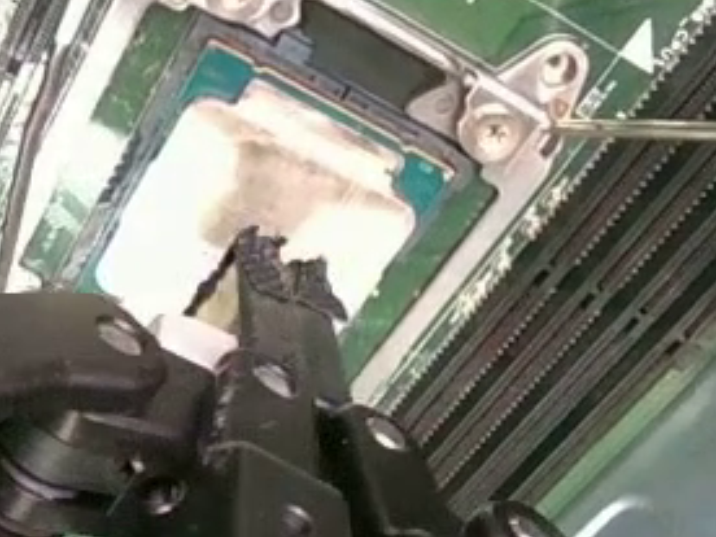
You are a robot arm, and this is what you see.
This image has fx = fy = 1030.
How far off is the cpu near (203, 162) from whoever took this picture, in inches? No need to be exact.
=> around 6in
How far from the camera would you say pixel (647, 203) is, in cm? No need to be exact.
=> around 18cm
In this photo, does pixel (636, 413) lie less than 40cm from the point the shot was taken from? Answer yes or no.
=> yes
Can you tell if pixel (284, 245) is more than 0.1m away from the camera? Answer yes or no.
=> yes
